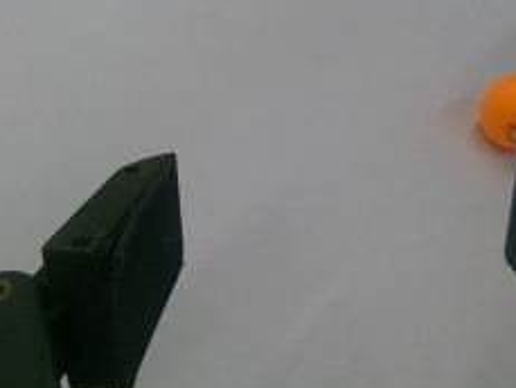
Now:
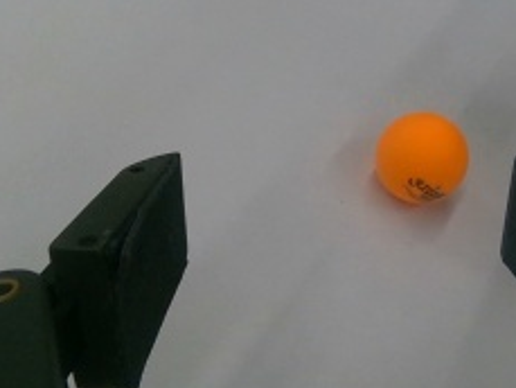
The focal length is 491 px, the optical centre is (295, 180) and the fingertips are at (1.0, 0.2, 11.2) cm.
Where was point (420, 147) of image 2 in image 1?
out of view
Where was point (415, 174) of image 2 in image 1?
[515, 120]
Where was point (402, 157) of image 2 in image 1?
[505, 107]
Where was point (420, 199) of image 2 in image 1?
out of view
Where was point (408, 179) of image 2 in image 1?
[509, 123]
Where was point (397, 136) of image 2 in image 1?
[500, 93]
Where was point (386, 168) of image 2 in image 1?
[488, 118]
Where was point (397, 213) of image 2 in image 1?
[494, 157]
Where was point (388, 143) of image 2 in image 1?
[492, 98]
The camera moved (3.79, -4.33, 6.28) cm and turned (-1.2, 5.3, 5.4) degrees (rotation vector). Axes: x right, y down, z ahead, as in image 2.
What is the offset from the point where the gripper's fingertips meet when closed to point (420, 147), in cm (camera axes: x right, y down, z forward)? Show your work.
Same point in image 1: out of view, so can't triangulate
Depth ≈ 20.0 cm
Right of the camera = (x - centre x) * depth / focal length = (420 - 295) * 20.0 / 491 = 5.1 cm
Down from the camera = (y - centre y) * depth / focal length = (147 - 180) * 20.0 / 491 = -1.3 cm
Offset = (right, down, depth) - fingertips = (5.1, -1.3, 20.0) - (1.0, 0.2, 11.2) = (4.1, -1.5, 8.8) cm
Would the fingertips close on that exact spot? no
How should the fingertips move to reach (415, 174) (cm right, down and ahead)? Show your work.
Same point in image 1: (515, 120)
Lens distortion: small
With the camera's turn undone = (515, 120) rotated by (1.2, -5.3, -5.4) degrees = (456, 94)
Parallax in y = 94 - 174 = -80 px
Pixels from centre = 94 - 180 = -86 px
Depth = (focal length * move down - pixels from centre * move ahead) / parallax = (491 * (-4.33) - (-86) * 6.28) / (-80) = (-2126.03 - (-540.08)) / (-80) = -1585.95 / (-80) = 19.8 cm
Right of the camera = (x - centre x) * depth / focal length = (415 - 295) * 19.8 / 491 = 4.8 cm
Down from the camera = (y - centre y) * depth / focal length = (174 - 180) * 19.8 / 491 = -0.2 cm
Offset = (right, down, depth) - fingertips = (4.8, -0.2, 19.8) - (1.0, 0.2, 11.2) = (3.8, -0.4, 8.6) cm
Would the fingertips close on that exact spot? no
